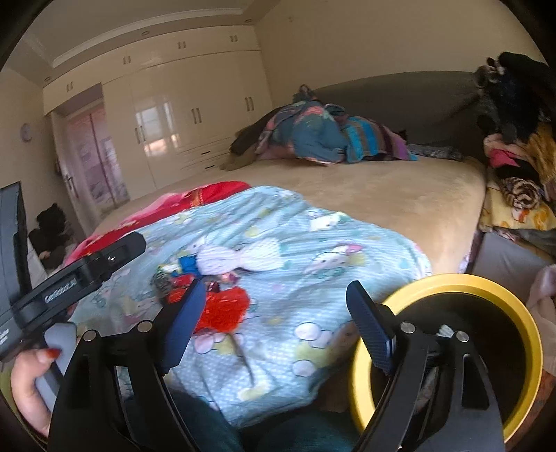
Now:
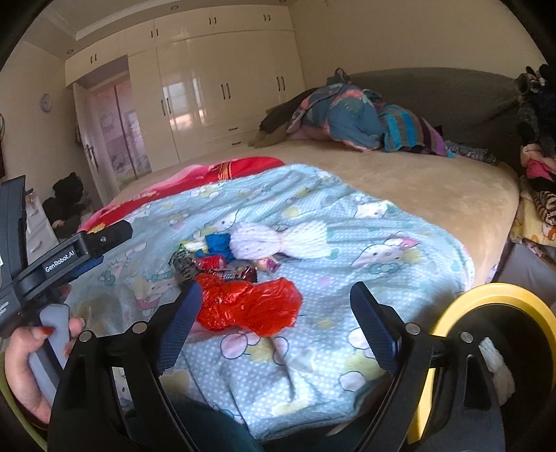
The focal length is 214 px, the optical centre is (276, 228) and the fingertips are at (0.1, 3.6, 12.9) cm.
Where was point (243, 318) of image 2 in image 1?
[208, 320]
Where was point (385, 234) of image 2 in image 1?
[333, 243]
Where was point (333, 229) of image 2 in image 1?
[287, 243]
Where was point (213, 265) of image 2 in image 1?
[186, 282]
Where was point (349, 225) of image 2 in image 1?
[301, 239]
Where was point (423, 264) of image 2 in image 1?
[367, 265]
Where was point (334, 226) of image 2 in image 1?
[288, 240]
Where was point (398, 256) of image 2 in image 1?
[343, 261]
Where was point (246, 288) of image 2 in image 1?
[210, 297]
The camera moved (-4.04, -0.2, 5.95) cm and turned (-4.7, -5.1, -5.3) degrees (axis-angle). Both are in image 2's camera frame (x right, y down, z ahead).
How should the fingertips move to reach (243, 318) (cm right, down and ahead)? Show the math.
In image 1: (208, 320)
Lens distortion: too large to triangulate
Depth by eye ≈ 20.2 cm
Right of the camera ≈ -3.4 cm
Down from the camera ≈ 9.2 cm
From the fingertips = (right, down, depth) − fingertips = (-3.4, 9.2, 20.2) − (0.1, 3.6, 12.9) = (-3.5, 5.6, 7.3) cm
Between the fingers? no
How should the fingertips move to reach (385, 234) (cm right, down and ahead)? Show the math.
In image 1: (333, 243)
Lens distortion: too large to triangulate
Depth by eye ≈ 31.7 cm
Right of the camera ≈ 17.7 cm
Down from the camera ≈ 1.1 cm
From the fingertips = (right, down, depth) − fingertips = (17.7, 1.1, 31.7) − (0.1, 3.6, 12.9) = (17.6, -2.5, 18.8) cm
Between the fingers? no
